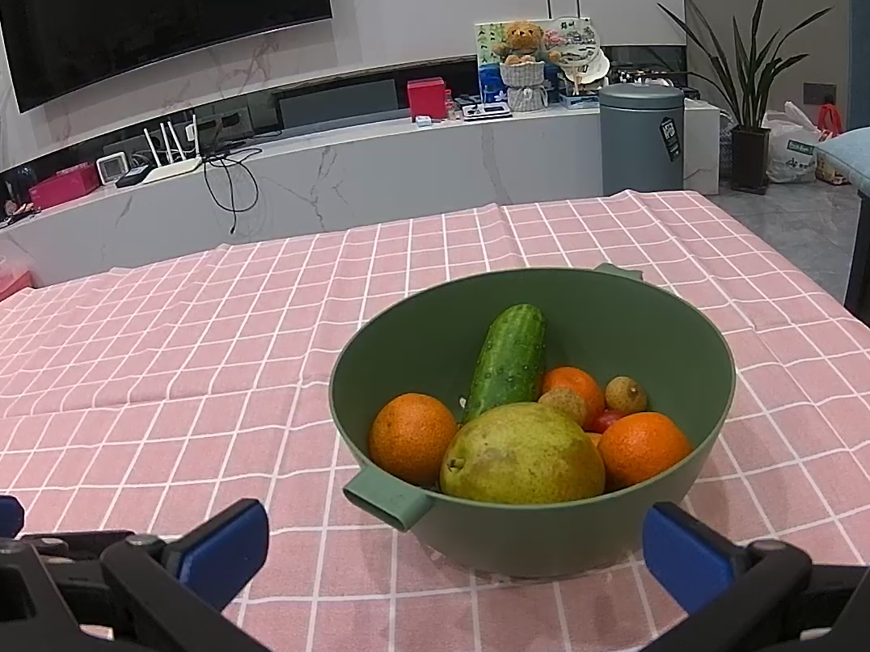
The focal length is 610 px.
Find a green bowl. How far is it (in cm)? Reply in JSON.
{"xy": [637, 335], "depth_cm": 33.2}
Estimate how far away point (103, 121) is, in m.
1.759
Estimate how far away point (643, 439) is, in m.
0.232
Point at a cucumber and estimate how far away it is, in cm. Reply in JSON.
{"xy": [508, 362], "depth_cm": 31.1}
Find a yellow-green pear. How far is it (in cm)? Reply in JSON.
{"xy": [521, 456], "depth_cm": 21.2}
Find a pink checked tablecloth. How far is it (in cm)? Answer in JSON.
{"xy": [159, 368], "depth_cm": 46.9}
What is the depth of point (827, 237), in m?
1.517
